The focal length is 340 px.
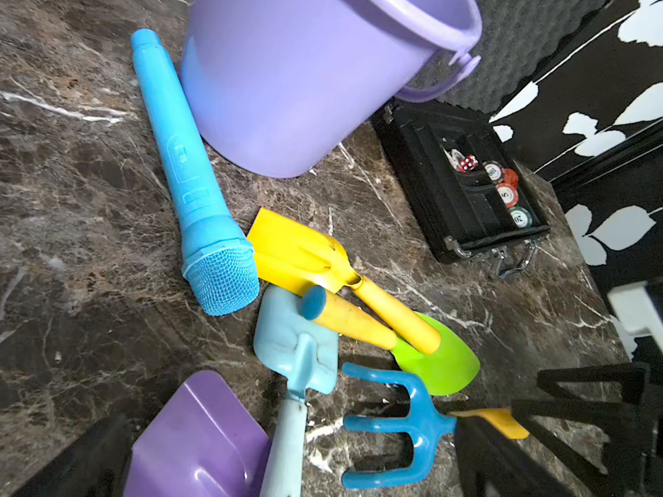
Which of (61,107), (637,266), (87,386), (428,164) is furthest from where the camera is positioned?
(637,266)

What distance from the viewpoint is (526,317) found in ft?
1.638

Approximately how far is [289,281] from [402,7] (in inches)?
7.06

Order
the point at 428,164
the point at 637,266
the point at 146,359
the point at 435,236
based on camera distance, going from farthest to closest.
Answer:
1. the point at 637,266
2. the point at 428,164
3. the point at 435,236
4. the point at 146,359

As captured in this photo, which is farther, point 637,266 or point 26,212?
point 637,266

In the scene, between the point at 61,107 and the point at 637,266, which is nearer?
the point at 61,107

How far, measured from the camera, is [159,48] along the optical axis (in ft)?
0.847

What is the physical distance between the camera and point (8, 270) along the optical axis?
0.167 metres

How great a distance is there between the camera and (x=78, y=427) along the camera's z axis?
0.163 meters

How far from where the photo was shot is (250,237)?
264mm

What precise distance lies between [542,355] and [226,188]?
45.2 centimetres

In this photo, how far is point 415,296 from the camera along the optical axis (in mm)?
376

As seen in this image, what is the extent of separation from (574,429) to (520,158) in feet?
1.800

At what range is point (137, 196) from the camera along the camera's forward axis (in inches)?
9.03

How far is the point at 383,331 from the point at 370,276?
0.064 m

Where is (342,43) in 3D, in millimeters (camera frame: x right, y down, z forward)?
(5, -110, 193)

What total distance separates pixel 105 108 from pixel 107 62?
1.88 inches

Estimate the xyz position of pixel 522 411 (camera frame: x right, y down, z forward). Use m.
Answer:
(0.156, 0.128, 0.308)

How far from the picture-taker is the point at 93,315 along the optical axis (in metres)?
0.185

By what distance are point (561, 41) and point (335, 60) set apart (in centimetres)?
52.8

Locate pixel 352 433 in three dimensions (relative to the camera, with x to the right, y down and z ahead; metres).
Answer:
(0.014, 0.131, 0.263)

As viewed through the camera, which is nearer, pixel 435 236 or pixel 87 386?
pixel 87 386

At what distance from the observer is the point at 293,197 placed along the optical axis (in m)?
0.324
